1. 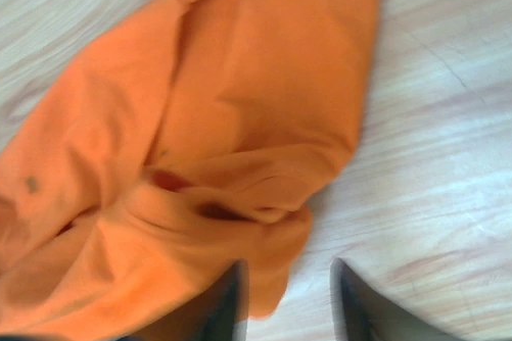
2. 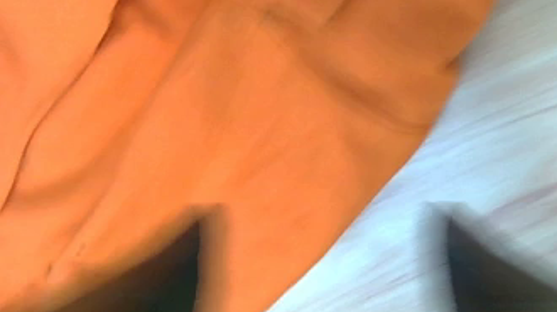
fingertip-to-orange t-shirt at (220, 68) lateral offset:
left 39 mm
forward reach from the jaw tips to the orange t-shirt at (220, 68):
93 mm
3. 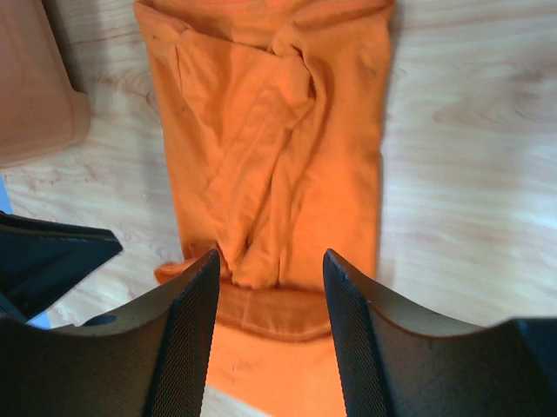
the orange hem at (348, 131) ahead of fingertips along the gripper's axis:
101 mm
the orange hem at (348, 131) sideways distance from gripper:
right 49 mm
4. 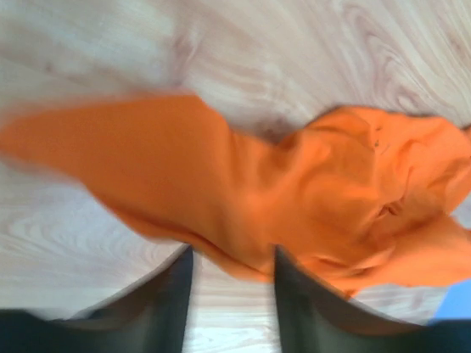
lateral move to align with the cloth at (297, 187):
right 50 mm
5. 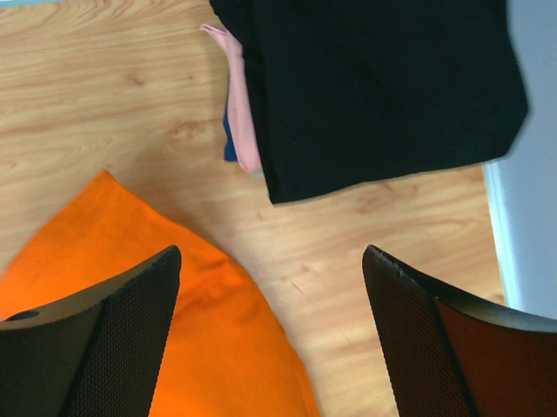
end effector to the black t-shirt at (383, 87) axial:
171 mm
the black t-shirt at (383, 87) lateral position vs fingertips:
right 90 mm
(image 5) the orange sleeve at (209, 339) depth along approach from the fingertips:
50 mm
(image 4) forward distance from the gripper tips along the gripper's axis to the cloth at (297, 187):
102 mm
